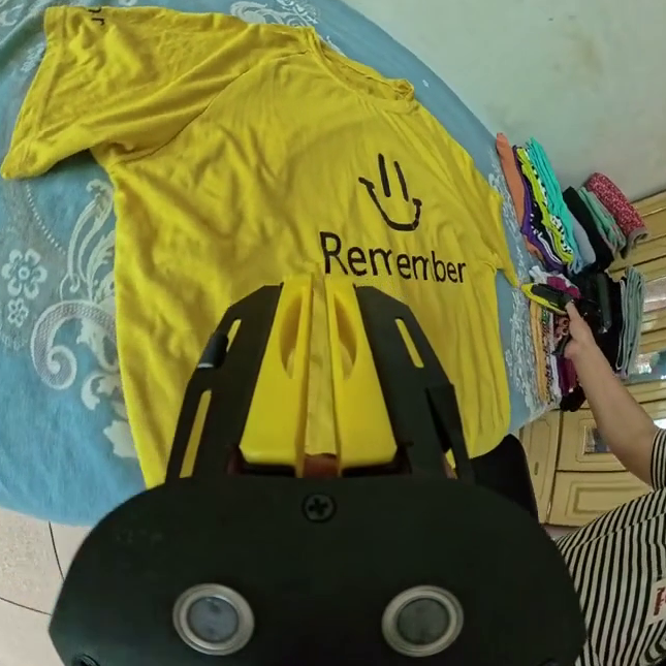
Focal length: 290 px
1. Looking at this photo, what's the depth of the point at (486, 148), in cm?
88.7
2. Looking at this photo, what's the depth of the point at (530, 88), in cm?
72.1
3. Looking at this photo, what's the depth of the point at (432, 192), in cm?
55.4
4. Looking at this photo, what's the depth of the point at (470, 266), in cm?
60.7
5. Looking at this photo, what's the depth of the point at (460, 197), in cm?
62.7
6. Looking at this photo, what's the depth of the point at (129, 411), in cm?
21.3
